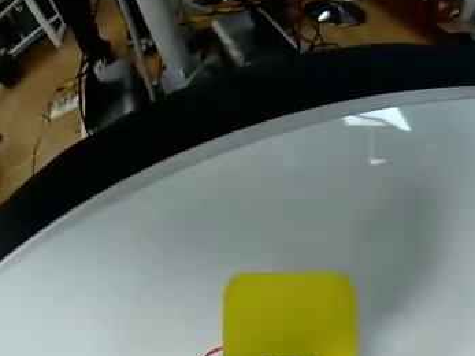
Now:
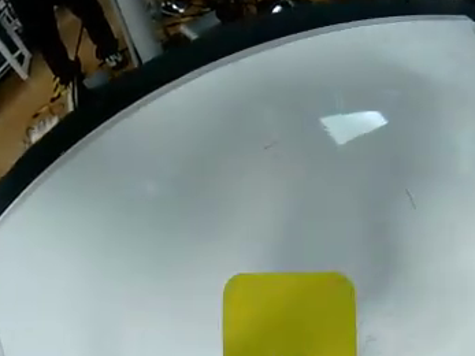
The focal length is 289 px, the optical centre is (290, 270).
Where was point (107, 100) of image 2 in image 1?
[54, 188]
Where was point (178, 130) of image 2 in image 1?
[113, 282]
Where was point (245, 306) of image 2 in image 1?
moved
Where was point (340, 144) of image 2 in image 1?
hidden
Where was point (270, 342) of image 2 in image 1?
moved
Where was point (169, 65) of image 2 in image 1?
[121, 148]
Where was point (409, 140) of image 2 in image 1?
[409, 352]
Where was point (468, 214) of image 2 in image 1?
out of view
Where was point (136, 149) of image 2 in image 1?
[72, 291]
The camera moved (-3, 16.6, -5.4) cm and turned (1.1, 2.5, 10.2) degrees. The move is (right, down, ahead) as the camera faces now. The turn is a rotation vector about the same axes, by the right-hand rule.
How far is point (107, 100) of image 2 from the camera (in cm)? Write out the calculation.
Same point in image 1: (54, 188)
Lens distortion: too large to triangulate
Depth: about 24.3 cm
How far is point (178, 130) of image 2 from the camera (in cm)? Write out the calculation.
Same point in image 1: (113, 282)
Lens distortion: too large to triangulate
Depth: about 23.2 cm
